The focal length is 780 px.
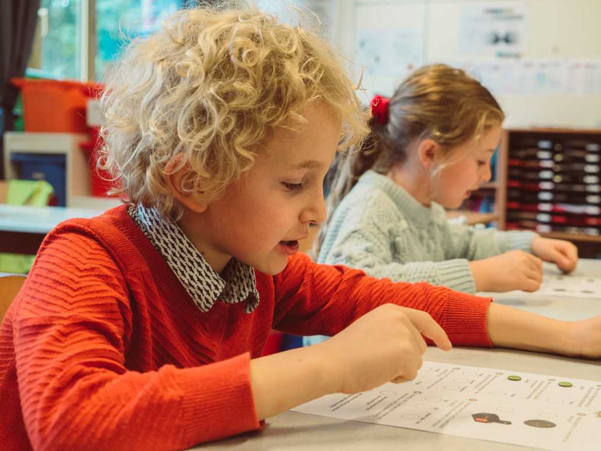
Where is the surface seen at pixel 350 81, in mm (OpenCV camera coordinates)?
(59, -170, 912)

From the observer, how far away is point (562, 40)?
4.74m

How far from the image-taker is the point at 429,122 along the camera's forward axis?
168 cm

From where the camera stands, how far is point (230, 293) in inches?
34.4

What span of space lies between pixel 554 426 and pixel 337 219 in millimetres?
915

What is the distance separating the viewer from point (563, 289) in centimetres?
143

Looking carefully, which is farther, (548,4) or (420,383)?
(548,4)

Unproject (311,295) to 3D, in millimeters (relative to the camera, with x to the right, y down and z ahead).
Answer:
(15, 93, 1028)

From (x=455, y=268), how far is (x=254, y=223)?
59 cm

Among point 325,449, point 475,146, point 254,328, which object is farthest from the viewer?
point 475,146

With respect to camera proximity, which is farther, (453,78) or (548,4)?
(548,4)

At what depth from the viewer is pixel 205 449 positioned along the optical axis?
23.9 inches

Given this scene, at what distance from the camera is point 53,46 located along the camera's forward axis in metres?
4.57

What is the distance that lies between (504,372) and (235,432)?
37cm

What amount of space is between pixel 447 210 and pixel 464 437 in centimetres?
357

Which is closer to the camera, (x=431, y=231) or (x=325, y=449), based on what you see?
(x=325, y=449)

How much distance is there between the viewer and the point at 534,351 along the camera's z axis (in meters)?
0.96

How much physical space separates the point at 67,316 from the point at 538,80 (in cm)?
461

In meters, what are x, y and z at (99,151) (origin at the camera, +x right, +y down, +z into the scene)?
(-0.26, -0.09, 1.01)

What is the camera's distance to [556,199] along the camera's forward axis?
14.4ft

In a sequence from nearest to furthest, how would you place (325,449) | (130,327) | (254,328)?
(325,449)
(130,327)
(254,328)

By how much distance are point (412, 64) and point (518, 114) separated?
79cm

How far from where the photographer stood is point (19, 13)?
3.95m
